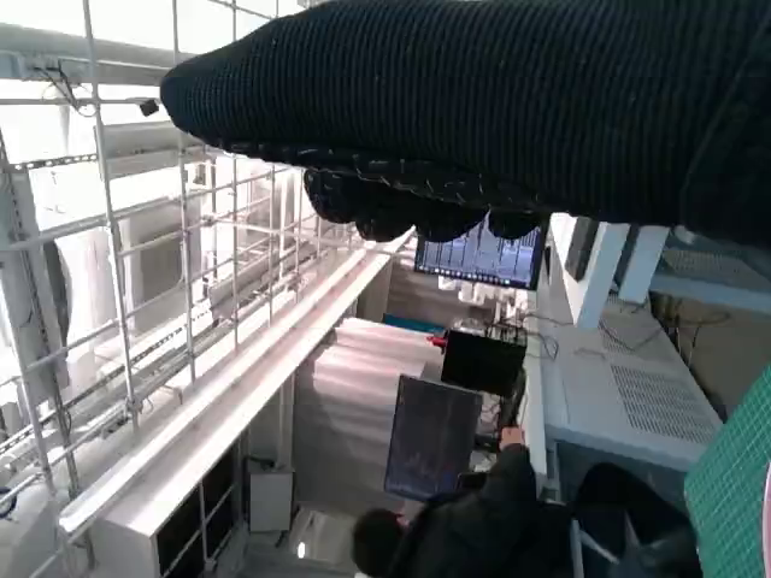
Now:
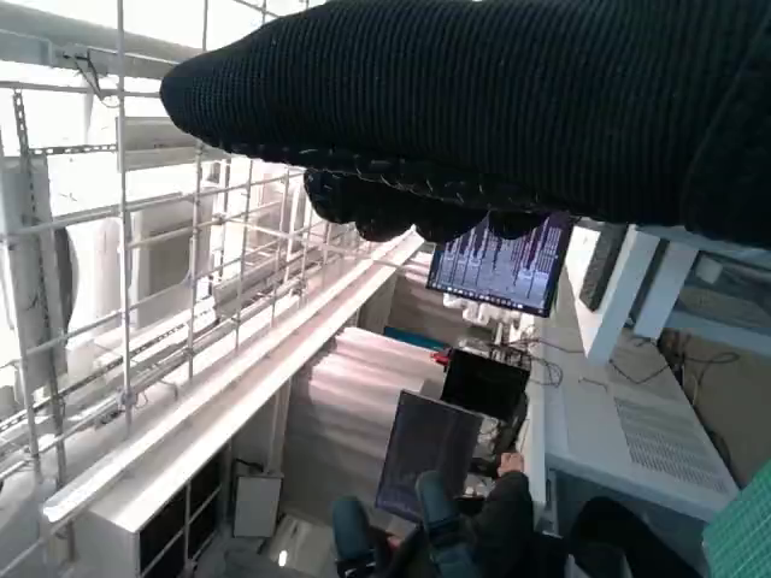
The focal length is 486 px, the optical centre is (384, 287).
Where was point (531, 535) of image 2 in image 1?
[535, 504]
